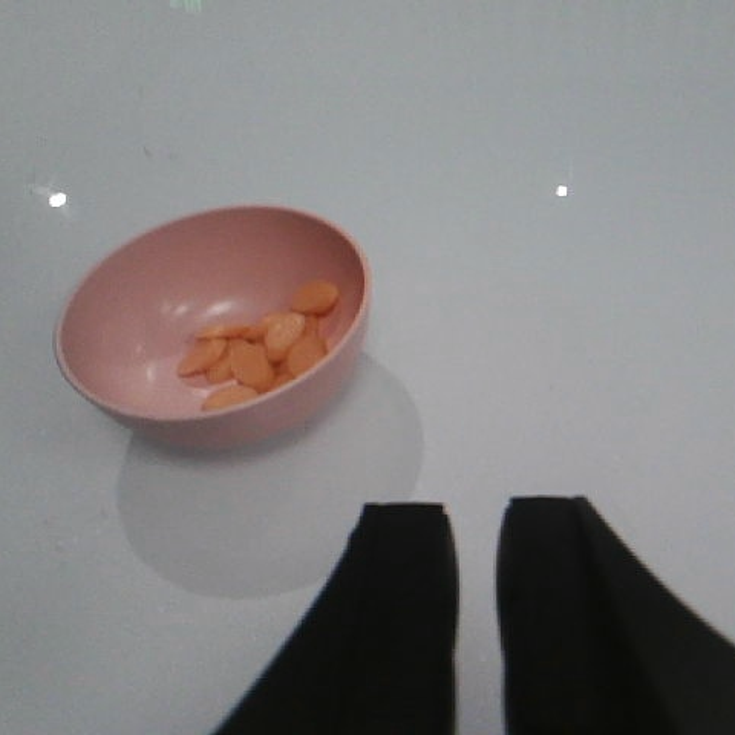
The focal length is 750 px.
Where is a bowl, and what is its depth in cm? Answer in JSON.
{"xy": [230, 264], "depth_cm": 37.7}
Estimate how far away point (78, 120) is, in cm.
54.7
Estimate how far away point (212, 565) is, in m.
0.305
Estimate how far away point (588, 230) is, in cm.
43.7
